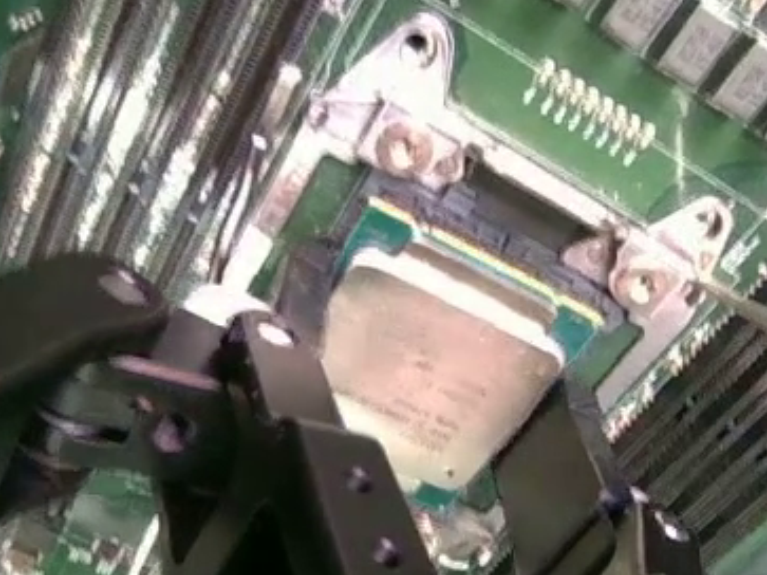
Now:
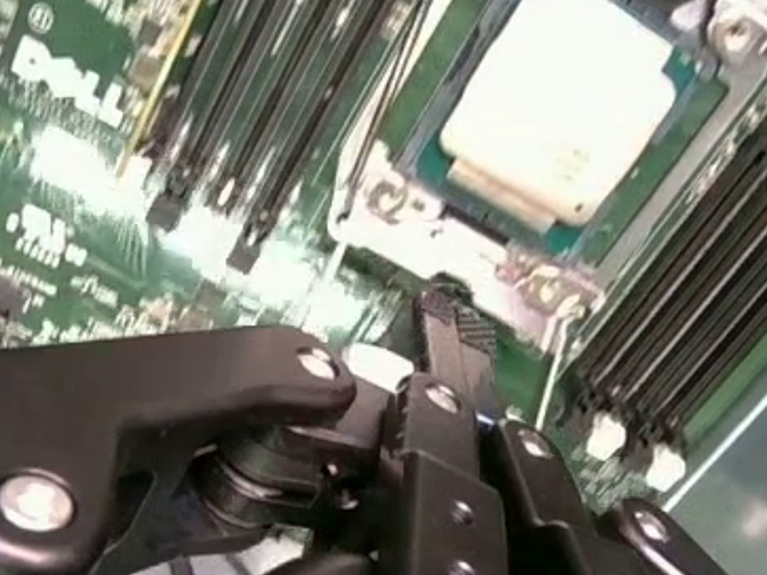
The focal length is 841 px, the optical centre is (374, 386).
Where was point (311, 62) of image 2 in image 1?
hidden
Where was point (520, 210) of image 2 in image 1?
hidden
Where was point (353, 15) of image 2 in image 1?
[151, 256]
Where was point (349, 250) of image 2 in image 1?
hidden
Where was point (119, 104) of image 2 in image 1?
out of view
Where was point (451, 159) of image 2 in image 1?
hidden
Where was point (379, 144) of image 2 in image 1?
hidden
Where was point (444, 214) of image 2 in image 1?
hidden
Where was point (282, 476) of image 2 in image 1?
moved
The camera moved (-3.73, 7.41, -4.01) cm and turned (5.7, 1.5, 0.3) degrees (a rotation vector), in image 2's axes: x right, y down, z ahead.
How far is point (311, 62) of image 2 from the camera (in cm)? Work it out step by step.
Same point in image 1: hidden, so can't triangulate
Estimated depth ≈ 18.8 cm
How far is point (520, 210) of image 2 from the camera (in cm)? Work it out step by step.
Same point in image 1: hidden, so can't triangulate
Estimated depth ≈ 20.1 cm
